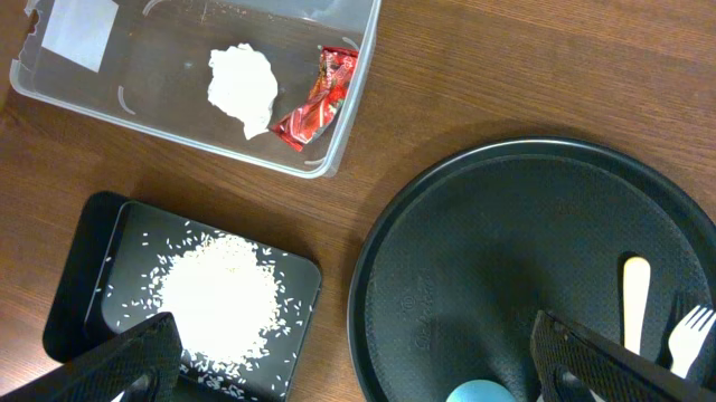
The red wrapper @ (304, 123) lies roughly 0.308 m from the fingertips.
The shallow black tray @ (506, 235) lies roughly 0.314 m from the fingertips.
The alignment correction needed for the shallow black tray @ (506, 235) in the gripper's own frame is 0.150 m to the right and 0.122 m down.
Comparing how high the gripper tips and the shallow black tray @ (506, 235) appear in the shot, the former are lower.
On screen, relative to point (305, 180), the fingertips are lower.
